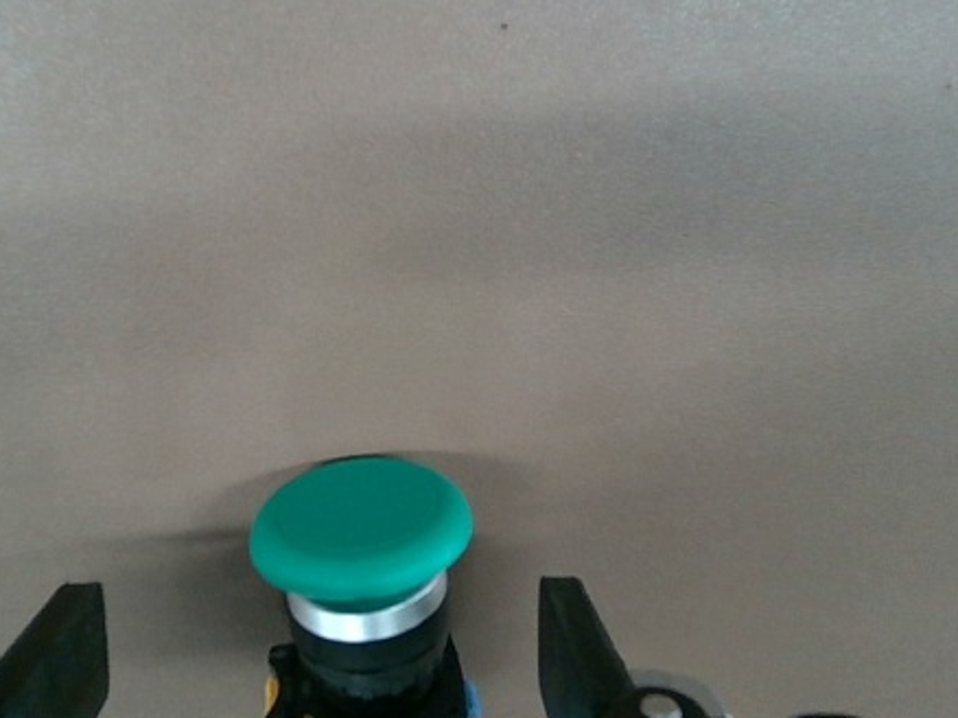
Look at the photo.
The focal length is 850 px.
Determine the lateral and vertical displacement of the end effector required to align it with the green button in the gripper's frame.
0.2 inches to the right; 0.9 inches up
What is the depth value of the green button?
~5.7 inches
